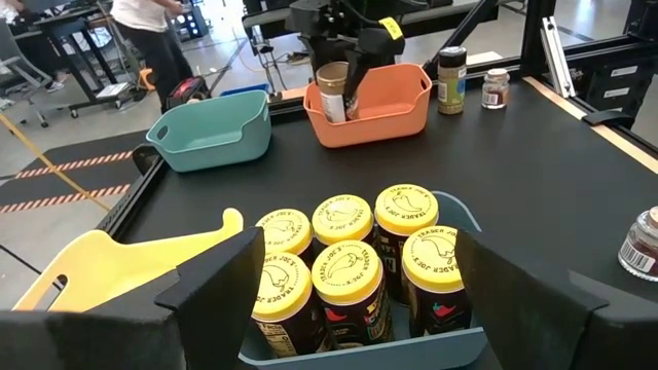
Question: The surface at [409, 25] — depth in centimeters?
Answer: 97

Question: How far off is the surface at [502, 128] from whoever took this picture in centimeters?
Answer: 53

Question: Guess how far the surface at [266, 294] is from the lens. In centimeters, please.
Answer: 22

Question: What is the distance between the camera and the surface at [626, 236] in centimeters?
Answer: 30

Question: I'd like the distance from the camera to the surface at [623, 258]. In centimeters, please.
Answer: 30

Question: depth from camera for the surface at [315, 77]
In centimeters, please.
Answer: 53

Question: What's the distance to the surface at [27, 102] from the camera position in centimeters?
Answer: 398

